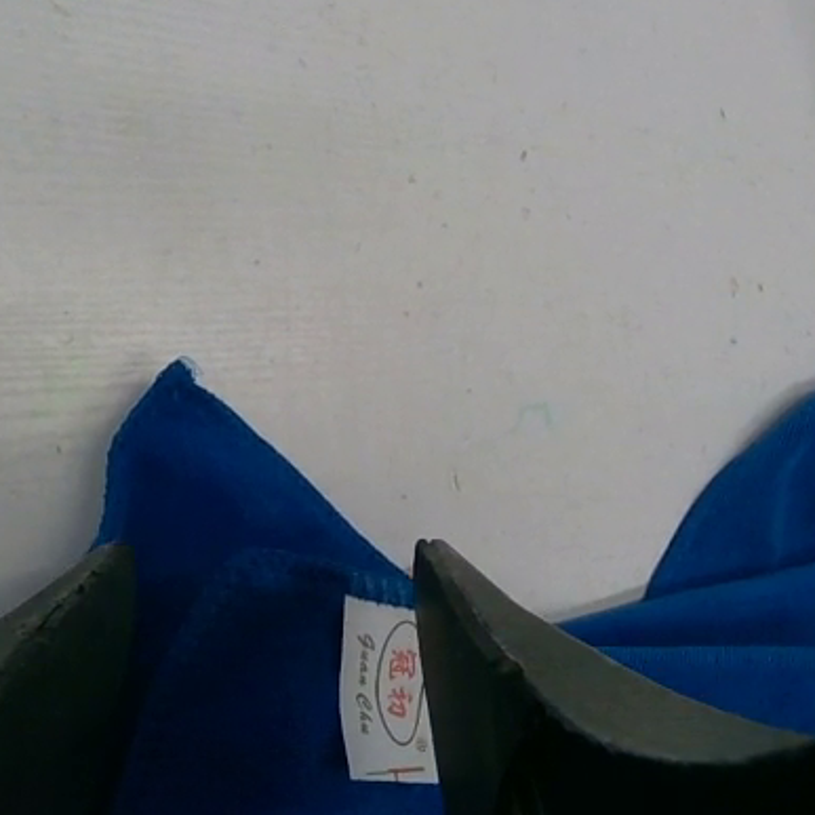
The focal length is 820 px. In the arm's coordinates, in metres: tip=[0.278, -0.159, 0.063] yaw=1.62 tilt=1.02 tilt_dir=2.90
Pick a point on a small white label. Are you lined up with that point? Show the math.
Small white label: pixel (384, 714)
Where the gripper would land if lowered vertically: (252, 550)
Offset right in the image ≈ 0.028 m
Offset up in the image ≈ -0.033 m
Image right, in the arm's axes = (cos(yaw), sin(yaw)) = (cos(1.62), sin(1.62)) = (-0.049, 0.999)
Image up, in the arm's axes = (-sin(yaw), cos(yaw)) = (-0.999, -0.049)
Move = offset right × image right + offset up × image up = 0.028 × (-0.049, 0.999) + (-0.033) × (-0.999, -0.049) = (0.032, 0.030) m
Goal = tip + move = (0.278, -0.159) + (0.032, 0.030) = (0.310, -0.129) m
Length of the move = √(0.032² + 0.030²) = 0.044 m
Lined up (within 0.02 m)? 0.044 ≥ 0.02, so no
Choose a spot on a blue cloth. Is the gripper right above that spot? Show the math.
Blue cloth: pixel (809, 601)
Where the gripper would land if lowered vertically: (252, 550)
Offset right in the image ≈ 0.215 m
Offset up in the image ≈ -0.023 m
Image right, in the arm's axes = (cos(yaw), sin(yaw)) = (cos(1.62), sin(1.62)) = (-0.049, 0.999)
Image up, in the arm's axes = (-sin(yaw), cos(yaw)) = (-0.999, -0.049)
Move = offset right × image right + offset up × image up = 0.215 × (-0.049, 0.999) + (-0.023) × (-0.999, -0.049) = (0.012, 0.216) m
Goal = tip + move = (0.278, -0.159) + (0.012, 0.216) = (0.290, 0.057) m
Length of the move = √(0.012² + 0.216²) = 0.216 m
Lined up (within 0.02 m)? 0.216 ≥ 0.02, so no
